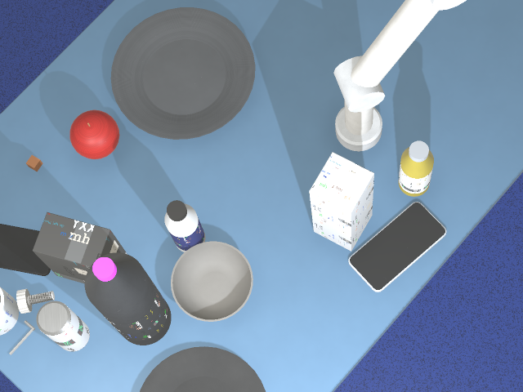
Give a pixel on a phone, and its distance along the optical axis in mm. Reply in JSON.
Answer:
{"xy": [397, 247], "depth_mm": 1785}

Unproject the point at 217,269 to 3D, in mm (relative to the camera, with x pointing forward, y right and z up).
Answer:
(1800, -71, -119)

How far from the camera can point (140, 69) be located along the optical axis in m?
1.927

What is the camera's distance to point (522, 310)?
237.1 centimetres

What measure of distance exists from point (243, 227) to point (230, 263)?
0.068m

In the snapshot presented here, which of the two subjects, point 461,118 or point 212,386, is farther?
point 461,118

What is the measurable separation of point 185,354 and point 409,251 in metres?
0.395

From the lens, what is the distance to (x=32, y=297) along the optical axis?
178.6 centimetres

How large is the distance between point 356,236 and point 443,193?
0.169 m

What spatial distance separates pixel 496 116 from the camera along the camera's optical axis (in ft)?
6.081

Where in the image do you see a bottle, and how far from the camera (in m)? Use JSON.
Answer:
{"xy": [416, 169], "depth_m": 1.714}

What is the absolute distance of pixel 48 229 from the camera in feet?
5.542

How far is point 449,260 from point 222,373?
839 mm

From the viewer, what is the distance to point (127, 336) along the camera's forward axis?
1.712 meters

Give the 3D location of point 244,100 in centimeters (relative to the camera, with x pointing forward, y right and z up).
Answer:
(187.5, -2.8, 16.3)

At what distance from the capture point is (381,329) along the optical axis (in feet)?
5.747

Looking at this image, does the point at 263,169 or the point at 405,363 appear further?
the point at 405,363

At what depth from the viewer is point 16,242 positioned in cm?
183.8
